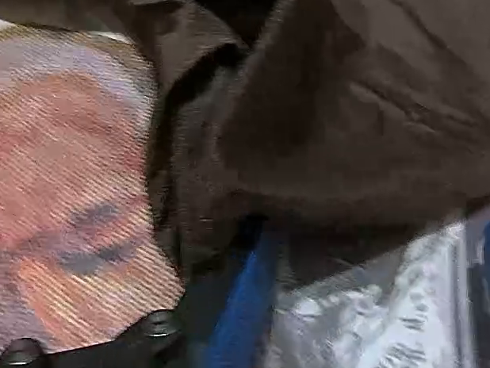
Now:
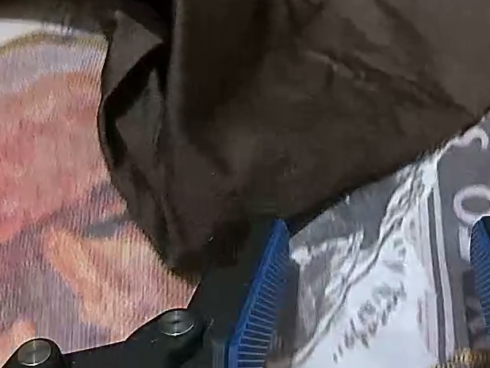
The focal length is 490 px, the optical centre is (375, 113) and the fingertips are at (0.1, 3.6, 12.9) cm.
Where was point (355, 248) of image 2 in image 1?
[369, 302]
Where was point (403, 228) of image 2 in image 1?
[423, 282]
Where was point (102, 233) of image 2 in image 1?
[83, 269]
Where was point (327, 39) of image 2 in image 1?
[371, 70]
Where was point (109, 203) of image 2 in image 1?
[96, 233]
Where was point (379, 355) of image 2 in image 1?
out of view
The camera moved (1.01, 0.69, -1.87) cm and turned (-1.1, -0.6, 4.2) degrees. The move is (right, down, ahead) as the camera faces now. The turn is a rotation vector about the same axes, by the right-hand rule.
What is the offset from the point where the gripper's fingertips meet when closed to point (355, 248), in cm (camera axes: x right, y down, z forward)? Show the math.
Same point in image 1: (369, 302)
Lens distortion: too large to triangulate
Depth ~ 15.0 cm
Right of the camera ~ -0.6 cm
Down from the camera ~ 4.3 cm
Offset = (right, down, depth) - fingertips = (-0.6, 4.3, 15.0) - (0.1, 3.6, 12.9) = (-0.7, 0.7, 2.1) cm
Between the fingers? no
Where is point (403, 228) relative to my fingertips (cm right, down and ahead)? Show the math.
Same point in image 1: (423, 282)
Lens distortion: small
With the camera's turn undone = (423, 282) rotated by (1.1, 0.6, -4.2) degrees = (440, 268)
Disparity in y = 268 - 228 = 40 px
Pixels from centre = 268 - 113 = 155 px
Depth = (focal length * move down - pixels from centre * move ahead) / disparity = (490 * 0.69 - 155 * (-1.87)) / 40 = (338.1 - (-289.85)) / 40 = 627.95 / 40 = 15.7 cm
Right of the camera = (x - centre x) * depth / focal length = (403 - 375) * 15.7 / 490 = 0.9 cm
Down from the camera = (y - centre y) * depth / focal length = (228 - 113) * 15.7 / 490 = 3.7 cm
Offset = (right, down, depth) - fingertips = (0.9, 3.7, 15.7) - (0.1, 3.6, 12.9) = (0.8, 0.1, 2.8) cm
Between the fingers? no
